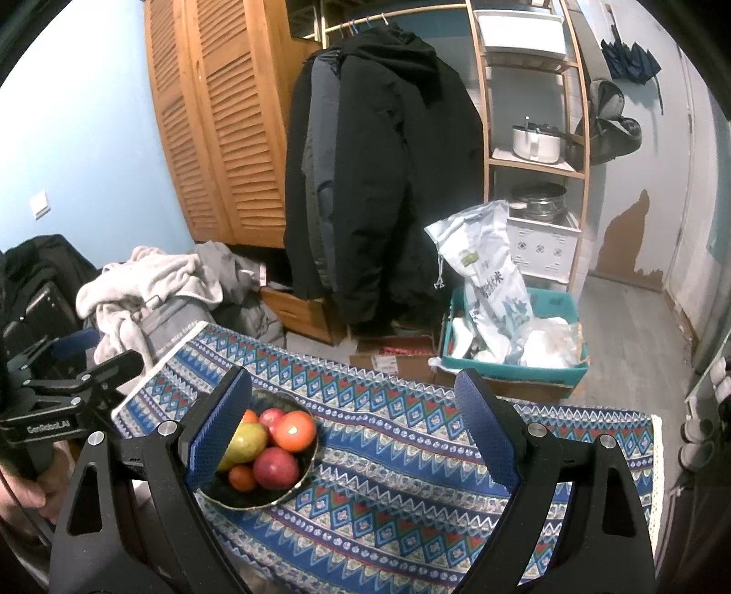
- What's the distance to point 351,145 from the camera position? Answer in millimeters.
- roughly 549 mm
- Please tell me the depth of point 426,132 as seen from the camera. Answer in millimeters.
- roughly 543 mm
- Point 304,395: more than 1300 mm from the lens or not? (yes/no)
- no
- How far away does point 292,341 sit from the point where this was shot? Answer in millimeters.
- roughly 1193 mm
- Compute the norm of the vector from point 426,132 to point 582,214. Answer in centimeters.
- roughly 46.1 cm
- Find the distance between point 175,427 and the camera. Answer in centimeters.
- roughly 6.9 cm
